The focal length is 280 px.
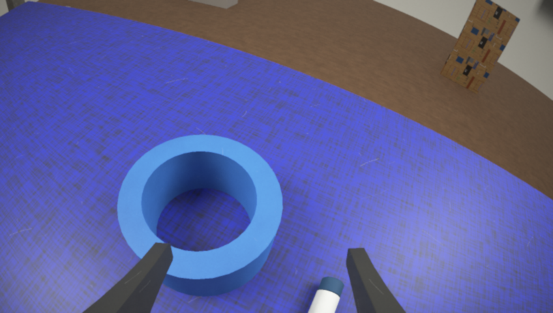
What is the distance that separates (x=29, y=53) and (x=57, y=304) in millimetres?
442

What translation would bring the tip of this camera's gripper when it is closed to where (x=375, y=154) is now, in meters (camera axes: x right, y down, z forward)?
(0.115, -0.042, 0.183)

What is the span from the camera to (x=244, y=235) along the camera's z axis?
0.16 m

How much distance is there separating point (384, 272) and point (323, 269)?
0.05 m

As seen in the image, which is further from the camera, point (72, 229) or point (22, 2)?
point (22, 2)

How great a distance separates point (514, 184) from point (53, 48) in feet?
2.46

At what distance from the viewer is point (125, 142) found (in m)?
0.25

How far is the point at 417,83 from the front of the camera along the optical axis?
7.163ft

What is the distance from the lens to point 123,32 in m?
0.40

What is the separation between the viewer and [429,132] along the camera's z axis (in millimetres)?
338

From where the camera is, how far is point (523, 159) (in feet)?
5.92

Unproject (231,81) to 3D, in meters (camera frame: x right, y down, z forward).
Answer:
(-0.055, -0.092, 0.338)

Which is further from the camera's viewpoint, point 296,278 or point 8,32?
point 8,32

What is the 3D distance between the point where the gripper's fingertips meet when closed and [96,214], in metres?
0.17

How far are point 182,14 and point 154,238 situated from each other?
2.79 m

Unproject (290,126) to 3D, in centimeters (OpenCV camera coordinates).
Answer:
(1.5, -3.2, 30.1)

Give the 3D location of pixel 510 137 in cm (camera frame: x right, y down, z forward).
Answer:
(213.5, -17.6, 197.3)

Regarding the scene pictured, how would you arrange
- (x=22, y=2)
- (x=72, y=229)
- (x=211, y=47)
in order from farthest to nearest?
(x=22, y=2)
(x=211, y=47)
(x=72, y=229)

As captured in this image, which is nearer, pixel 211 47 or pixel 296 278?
pixel 296 278

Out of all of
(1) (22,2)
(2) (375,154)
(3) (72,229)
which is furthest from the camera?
(1) (22,2)

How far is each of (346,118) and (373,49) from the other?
8.168ft

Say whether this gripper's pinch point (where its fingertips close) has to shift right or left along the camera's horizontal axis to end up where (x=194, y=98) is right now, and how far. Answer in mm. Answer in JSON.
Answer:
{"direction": "left", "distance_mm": 86}

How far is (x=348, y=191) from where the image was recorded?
10.09 inches

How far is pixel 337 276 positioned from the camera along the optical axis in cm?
20.2

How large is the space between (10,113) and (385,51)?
2.79 metres

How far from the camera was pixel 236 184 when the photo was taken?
0.714ft

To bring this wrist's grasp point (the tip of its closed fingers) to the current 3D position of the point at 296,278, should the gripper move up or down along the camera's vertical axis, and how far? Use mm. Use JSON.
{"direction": "down", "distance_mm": 50}
